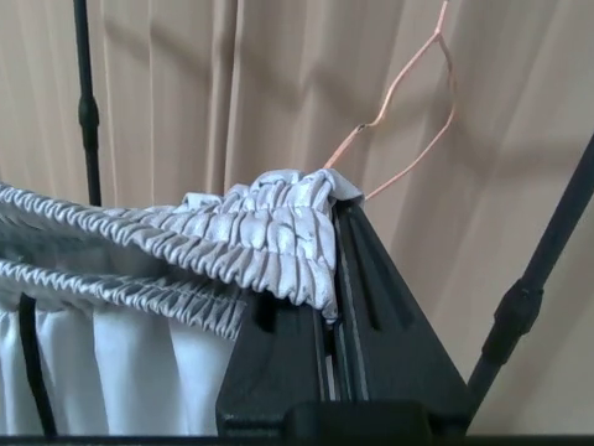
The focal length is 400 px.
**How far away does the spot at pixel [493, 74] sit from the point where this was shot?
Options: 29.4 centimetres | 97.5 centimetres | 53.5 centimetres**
53.5 centimetres

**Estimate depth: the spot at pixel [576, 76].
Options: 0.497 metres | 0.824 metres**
0.497 metres

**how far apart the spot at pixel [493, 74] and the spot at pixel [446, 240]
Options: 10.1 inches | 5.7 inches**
10.1 inches

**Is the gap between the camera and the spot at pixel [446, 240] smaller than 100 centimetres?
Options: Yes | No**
Yes

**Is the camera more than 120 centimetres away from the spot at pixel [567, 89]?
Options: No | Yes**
No

